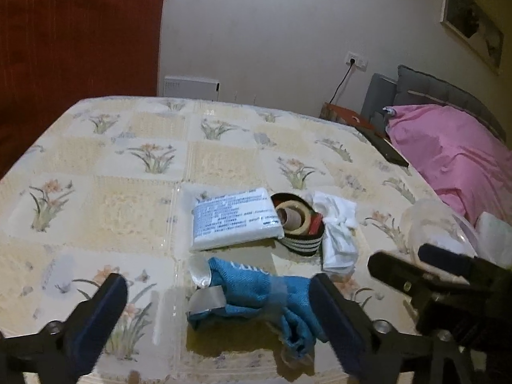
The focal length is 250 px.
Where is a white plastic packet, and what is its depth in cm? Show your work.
Location: (245, 216)
Edge pixels: (193, 224), (275, 212)
Apparent size = √((275 - 193)² + (224 - 212)²) = 83 px
Real size ≈ 7.4 cm
Distance = focal length · real size / apparent size = 250 · 7.4 / 83 = 22.3 cm
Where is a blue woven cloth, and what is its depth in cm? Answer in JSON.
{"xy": [254, 293], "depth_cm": 15.1}
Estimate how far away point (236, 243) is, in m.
0.212
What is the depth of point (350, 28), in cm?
122.9
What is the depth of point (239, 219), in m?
0.212
